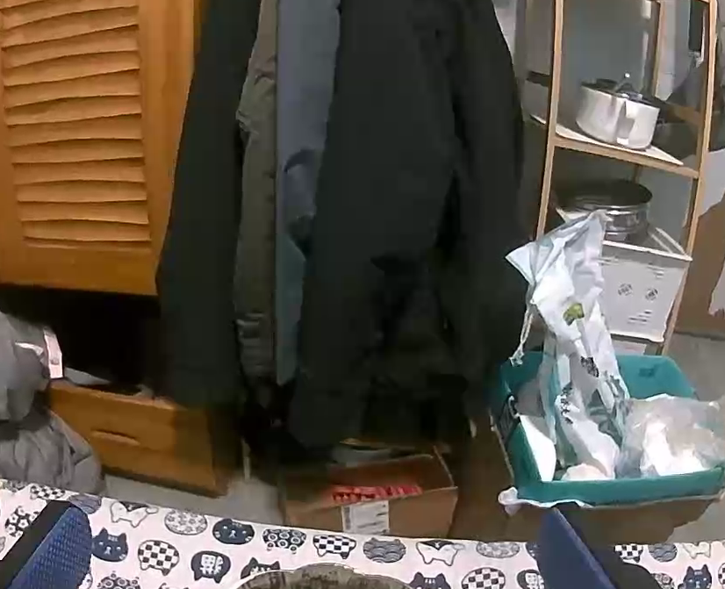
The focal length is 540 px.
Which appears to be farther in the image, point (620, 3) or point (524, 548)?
point (620, 3)

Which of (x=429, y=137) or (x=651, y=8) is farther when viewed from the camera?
(x=651, y=8)

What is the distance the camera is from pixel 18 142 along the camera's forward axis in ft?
2.205

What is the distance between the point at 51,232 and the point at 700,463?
1037 mm

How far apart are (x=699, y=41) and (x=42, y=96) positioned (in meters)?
1.185

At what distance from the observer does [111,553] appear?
433mm

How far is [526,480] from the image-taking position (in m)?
0.632

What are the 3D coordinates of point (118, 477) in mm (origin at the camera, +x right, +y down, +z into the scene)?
(-493, 367, 967)

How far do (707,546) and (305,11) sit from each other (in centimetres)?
75.5

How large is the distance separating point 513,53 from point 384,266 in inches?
27.01

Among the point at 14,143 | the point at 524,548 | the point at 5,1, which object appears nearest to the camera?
the point at 524,548

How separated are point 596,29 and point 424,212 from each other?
71.9cm

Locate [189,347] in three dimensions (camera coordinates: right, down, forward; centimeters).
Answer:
(-23.1, 6.9, 69.3)

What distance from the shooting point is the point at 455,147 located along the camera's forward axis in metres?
0.632

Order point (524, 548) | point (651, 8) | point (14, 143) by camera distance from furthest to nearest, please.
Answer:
point (651, 8) > point (14, 143) > point (524, 548)

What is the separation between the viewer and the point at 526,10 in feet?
3.133

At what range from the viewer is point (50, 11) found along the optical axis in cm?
58.5

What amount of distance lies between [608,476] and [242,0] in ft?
2.529

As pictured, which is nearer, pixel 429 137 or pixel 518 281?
pixel 429 137

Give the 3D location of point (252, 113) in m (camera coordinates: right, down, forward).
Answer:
(-0.122, -0.210, 0.589)

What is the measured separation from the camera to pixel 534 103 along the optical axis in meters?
1.021

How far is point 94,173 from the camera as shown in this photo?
0.691 meters

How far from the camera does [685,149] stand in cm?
83.9
